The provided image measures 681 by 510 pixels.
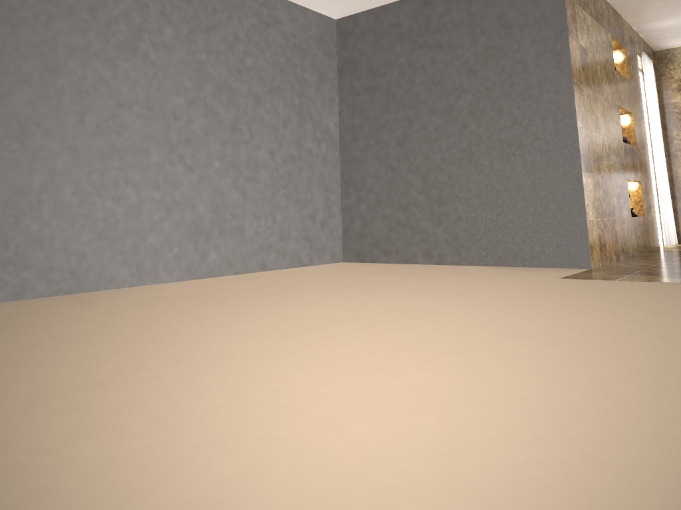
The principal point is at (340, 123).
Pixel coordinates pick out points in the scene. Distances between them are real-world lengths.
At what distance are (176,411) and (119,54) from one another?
10.5 ft

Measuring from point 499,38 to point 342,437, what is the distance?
13.9 feet

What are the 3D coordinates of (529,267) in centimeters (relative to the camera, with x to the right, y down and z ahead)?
(148, 113, 451)

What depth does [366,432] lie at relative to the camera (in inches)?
43.4

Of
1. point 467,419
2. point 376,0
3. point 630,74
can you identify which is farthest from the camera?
point 630,74

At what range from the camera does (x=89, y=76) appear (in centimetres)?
382

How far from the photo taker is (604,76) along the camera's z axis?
5280 millimetres

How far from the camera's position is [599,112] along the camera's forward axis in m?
4.96

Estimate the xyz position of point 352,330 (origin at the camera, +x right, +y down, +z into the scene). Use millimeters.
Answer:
(46, 771, 2133)

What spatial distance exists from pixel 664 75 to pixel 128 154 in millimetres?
6743

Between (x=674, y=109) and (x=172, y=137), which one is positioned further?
(x=674, y=109)

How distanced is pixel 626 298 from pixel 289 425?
2.16m

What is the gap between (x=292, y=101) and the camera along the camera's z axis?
17.6ft

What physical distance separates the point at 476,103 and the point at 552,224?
1180 millimetres

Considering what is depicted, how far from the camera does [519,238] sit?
4.58 metres

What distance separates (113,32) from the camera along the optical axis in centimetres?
400

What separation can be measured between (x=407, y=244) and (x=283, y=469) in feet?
14.3

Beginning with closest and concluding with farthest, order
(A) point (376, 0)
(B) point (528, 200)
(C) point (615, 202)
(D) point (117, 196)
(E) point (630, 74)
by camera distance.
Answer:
(D) point (117, 196) < (B) point (528, 200) < (C) point (615, 202) < (A) point (376, 0) < (E) point (630, 74)

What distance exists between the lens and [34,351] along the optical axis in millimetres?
1919

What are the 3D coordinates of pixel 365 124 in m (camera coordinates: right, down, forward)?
(0.25, 0.01, 5.66)

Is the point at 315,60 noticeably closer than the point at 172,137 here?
No

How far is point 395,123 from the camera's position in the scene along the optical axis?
544 centimetres

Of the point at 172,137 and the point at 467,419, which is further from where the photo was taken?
the point at 172,137
